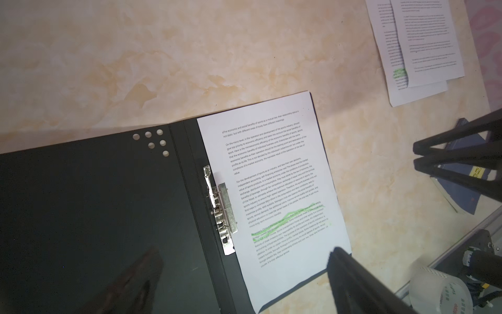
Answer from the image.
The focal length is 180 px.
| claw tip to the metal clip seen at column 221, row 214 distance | 18.0 cm |
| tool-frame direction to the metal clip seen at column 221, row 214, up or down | down |
